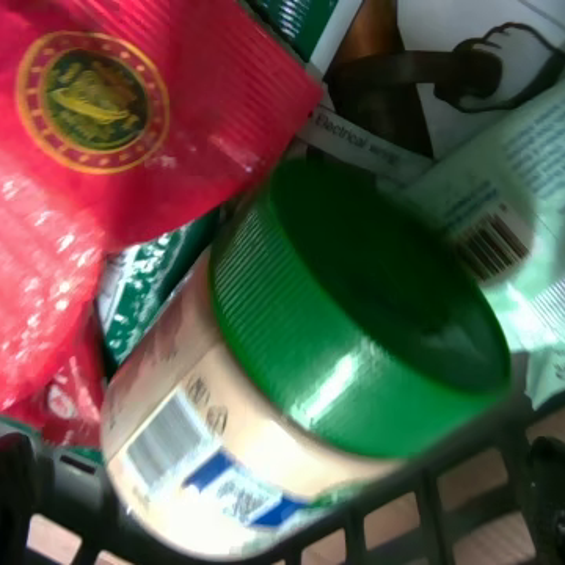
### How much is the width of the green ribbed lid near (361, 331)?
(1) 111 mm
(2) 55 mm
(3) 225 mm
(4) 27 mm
2

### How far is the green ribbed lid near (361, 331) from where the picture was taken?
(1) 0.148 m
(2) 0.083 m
2

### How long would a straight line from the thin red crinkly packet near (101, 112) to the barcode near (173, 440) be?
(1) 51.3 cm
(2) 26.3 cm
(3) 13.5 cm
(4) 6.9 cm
4

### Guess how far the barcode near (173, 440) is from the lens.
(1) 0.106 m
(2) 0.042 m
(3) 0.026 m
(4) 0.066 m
1

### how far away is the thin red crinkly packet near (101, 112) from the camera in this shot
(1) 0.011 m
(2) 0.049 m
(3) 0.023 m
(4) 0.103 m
4

